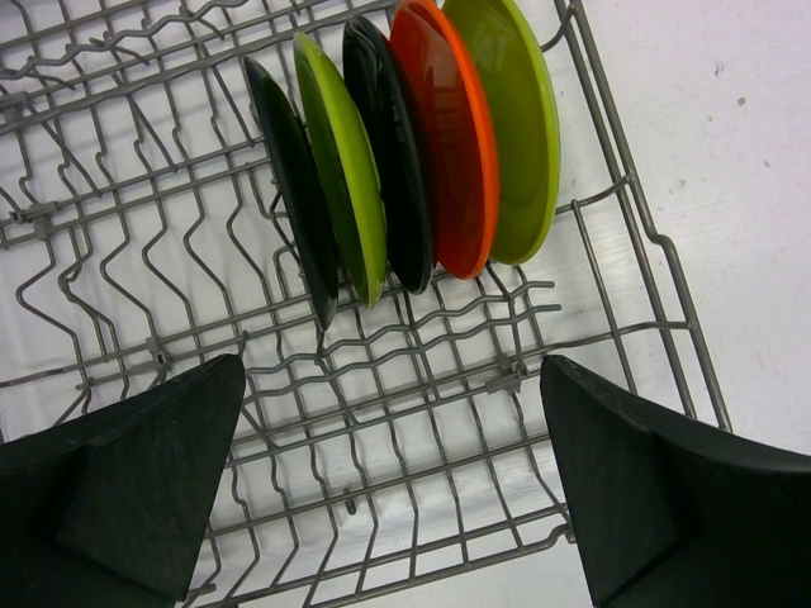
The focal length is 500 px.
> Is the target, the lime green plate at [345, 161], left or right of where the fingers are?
left
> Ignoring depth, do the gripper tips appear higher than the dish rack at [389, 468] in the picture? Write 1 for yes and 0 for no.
1
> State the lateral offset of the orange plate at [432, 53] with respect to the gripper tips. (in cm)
1.7 right
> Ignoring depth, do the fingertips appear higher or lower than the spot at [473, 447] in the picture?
higher
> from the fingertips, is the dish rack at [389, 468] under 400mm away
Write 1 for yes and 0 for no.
1
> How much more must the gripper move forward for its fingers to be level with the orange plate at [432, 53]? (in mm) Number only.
151
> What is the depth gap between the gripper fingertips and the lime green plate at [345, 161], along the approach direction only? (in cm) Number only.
9.4
